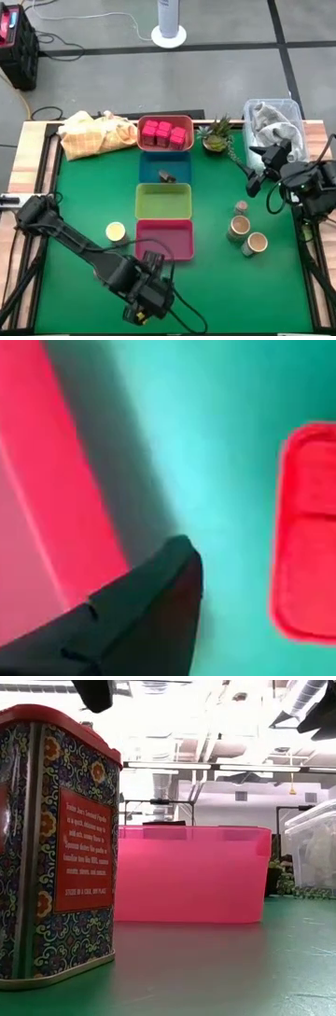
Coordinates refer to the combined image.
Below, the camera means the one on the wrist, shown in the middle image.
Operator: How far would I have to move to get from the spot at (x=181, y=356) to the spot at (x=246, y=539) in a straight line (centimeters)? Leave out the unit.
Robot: 8.9
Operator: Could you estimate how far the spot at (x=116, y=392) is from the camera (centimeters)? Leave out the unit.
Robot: 23.8
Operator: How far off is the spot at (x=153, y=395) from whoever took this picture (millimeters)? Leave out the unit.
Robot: 234
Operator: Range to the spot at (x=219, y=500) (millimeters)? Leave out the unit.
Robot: 234
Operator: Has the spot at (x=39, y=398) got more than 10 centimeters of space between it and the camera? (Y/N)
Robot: Y
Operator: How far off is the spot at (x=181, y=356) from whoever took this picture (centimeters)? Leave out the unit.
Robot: 22.7
